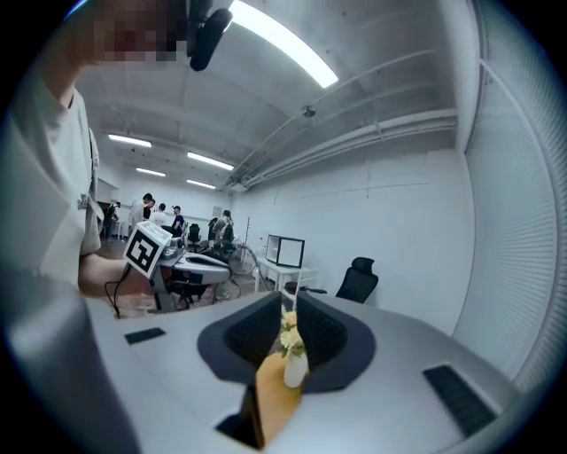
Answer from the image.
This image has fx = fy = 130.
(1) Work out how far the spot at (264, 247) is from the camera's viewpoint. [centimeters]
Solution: 345.9 cm
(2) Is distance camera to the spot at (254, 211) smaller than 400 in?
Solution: Yes
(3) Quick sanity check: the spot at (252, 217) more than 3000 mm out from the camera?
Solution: Yes
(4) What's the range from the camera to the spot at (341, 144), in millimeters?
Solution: 1779 mm
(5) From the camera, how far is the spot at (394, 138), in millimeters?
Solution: 1540 mm
